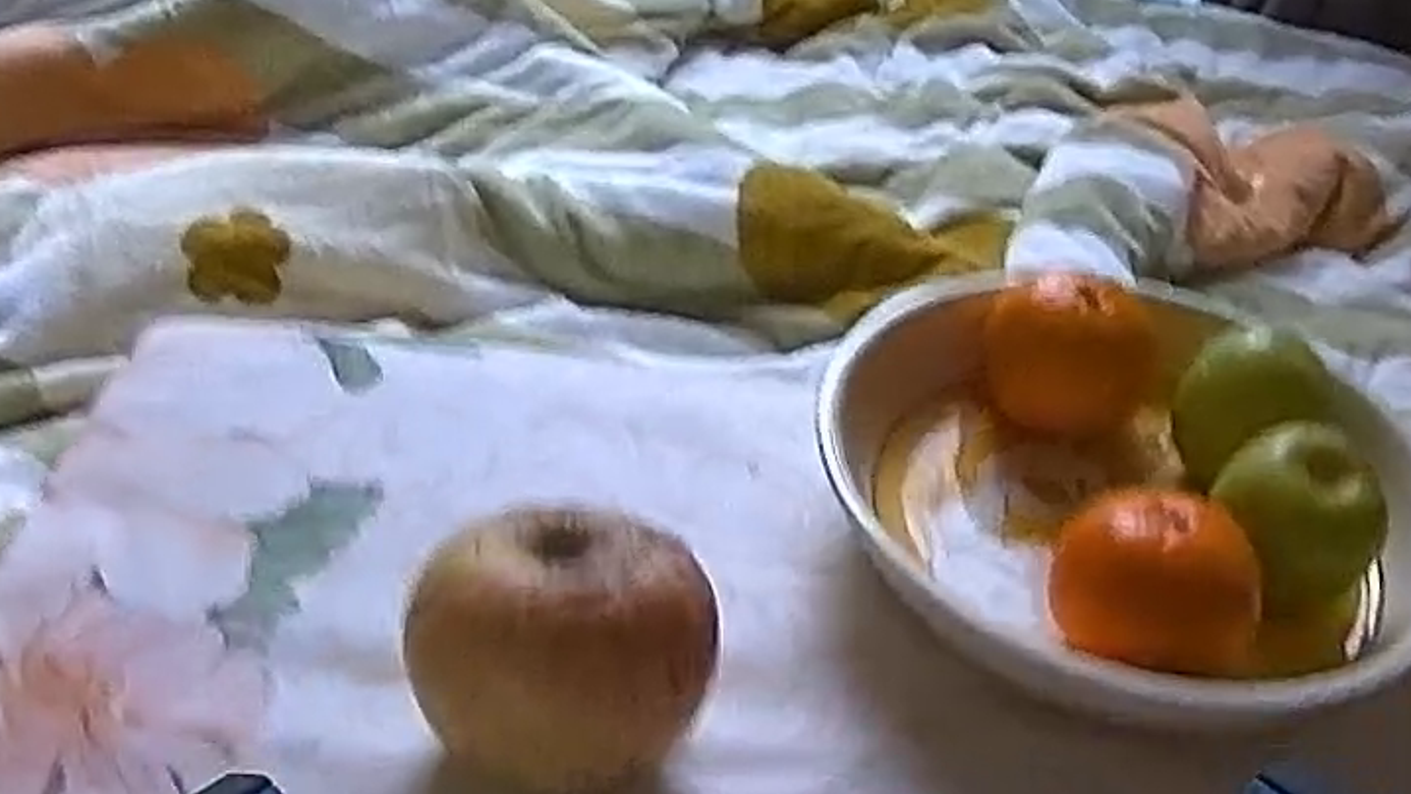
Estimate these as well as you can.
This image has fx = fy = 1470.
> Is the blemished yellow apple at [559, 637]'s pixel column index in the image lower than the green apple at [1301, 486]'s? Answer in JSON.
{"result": "yes"}
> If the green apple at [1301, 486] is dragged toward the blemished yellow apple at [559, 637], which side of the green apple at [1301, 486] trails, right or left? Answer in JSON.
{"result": "right"}
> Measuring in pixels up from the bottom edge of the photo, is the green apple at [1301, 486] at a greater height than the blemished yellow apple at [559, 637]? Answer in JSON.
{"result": "yes"}
